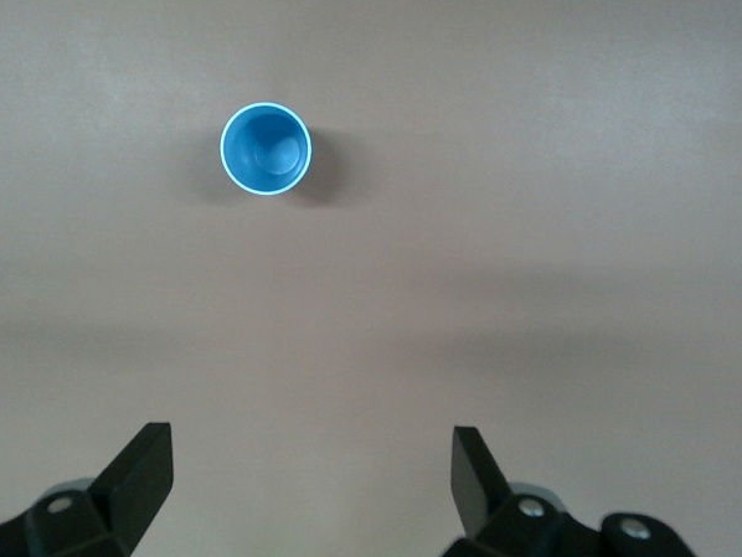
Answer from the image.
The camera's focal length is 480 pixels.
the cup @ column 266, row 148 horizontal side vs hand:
Left.
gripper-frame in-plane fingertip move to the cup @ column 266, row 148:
Left 7.4 cm, up 14.0 cm.
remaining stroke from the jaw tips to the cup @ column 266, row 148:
37.6 cm.
